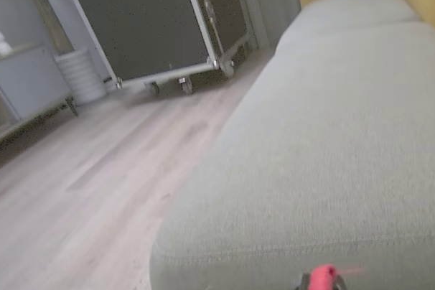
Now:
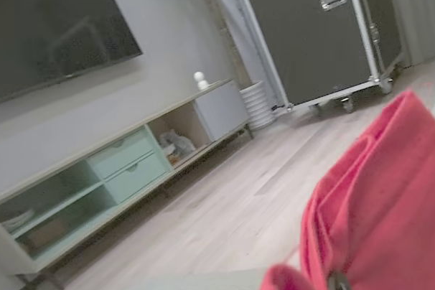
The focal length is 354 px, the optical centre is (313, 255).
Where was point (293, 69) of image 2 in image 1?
[119, 41]
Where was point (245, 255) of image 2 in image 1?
[41, 271]
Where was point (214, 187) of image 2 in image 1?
[19, 178]
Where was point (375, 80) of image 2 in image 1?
[213, 62]
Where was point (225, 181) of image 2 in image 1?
[34, 171]
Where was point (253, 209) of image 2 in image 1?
[61, 210]
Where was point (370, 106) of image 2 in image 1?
[212, 89]
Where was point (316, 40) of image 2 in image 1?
[143, 10]
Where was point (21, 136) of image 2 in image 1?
out of view
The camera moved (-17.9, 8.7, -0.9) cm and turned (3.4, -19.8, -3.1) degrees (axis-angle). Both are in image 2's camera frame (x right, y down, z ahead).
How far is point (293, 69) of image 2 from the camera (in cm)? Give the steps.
Same point in image 1: (119, 41)
Lens distortion: too large to triangulate
Depth ≈ 246.2 cm
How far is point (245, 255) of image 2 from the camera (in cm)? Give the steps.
Same point in image 1: (41, 271)
Lens distortion: too large to triangulate
Depth ≈ 131.5 cm
